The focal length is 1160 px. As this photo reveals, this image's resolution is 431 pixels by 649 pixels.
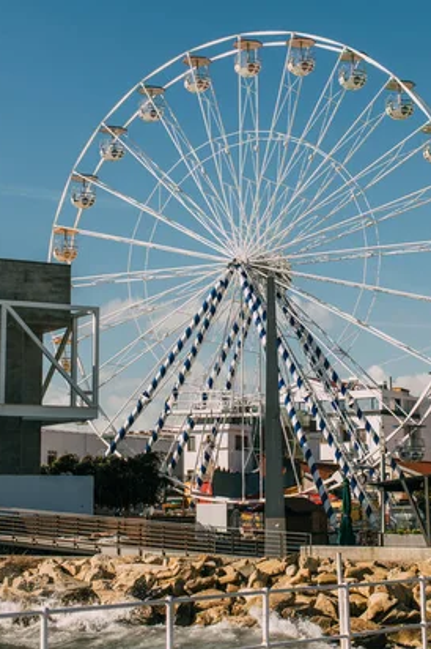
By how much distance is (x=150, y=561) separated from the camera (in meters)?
30.7

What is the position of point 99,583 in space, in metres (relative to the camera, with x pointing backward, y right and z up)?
(-28.02, -2.77, -6.19)

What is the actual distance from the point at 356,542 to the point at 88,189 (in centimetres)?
2136

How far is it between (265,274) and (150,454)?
15915mm

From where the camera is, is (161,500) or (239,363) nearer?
(239,363)

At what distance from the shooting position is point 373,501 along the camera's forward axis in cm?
4458

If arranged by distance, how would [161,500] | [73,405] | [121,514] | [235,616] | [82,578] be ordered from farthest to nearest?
[161,500], [121,514], [73,405], [82,578], [235,616]

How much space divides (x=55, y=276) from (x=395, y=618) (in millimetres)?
27570

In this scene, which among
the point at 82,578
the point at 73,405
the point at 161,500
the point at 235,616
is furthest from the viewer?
the point at 161,500

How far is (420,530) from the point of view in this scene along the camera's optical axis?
32.2 m

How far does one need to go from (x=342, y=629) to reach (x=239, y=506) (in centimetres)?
3827

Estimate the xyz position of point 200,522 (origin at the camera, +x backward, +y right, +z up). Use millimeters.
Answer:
(-37466, -478, -6332)

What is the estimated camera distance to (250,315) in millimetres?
44958

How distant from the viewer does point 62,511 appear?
43337 mm

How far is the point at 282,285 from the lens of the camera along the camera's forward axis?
4402cm

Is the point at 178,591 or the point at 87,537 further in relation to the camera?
the point at 87,537

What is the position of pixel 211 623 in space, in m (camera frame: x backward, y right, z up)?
(-24.55, -0.08, -6.24)

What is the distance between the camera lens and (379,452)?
44584mm

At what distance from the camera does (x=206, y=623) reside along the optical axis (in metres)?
24.6

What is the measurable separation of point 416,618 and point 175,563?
781 centimetres

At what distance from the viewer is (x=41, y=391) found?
47444 mm

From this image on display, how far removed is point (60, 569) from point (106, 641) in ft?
22.1
